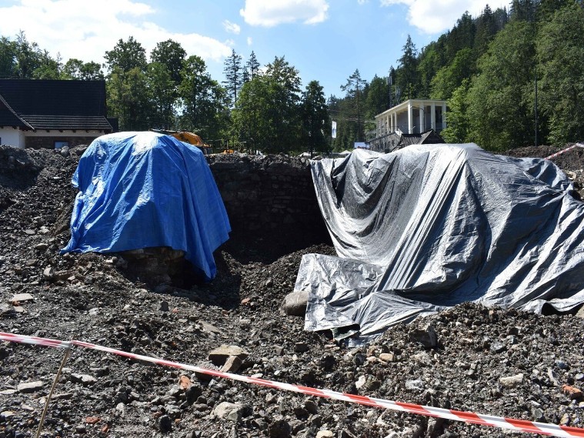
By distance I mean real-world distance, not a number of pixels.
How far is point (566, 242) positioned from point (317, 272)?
3.10 m

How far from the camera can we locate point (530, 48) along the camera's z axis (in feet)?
118

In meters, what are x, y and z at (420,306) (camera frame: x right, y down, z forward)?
(1.46, 1.00, 6.07)

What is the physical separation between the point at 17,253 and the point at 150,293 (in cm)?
234

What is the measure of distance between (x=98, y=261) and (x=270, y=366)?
3457 mm

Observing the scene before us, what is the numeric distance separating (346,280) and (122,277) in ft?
9.77

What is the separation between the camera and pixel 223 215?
31.7 ft

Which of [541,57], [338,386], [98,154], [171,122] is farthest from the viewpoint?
[171,122]

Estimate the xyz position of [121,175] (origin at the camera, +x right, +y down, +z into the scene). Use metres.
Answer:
(-2.57, -0.65, 8.06)

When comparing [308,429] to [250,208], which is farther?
[250,208]

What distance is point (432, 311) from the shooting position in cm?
594

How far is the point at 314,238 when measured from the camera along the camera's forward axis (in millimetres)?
11220

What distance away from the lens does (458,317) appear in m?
5.49

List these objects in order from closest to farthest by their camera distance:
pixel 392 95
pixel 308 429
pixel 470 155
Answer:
pixel 308 429
pixel 470 155
pixel 392 95

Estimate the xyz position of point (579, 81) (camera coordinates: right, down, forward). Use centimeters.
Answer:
(1613, -772, 3000)

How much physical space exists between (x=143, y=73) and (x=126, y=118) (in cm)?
434

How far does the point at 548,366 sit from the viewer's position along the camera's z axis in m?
4.20

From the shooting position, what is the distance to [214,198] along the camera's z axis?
951cm

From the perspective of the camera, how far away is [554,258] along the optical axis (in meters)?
6.06

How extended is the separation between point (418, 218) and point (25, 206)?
647cm

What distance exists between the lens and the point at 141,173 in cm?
794

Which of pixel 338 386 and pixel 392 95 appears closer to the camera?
pixel 338 386

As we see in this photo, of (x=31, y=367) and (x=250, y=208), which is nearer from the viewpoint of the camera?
(x=31, y=367)
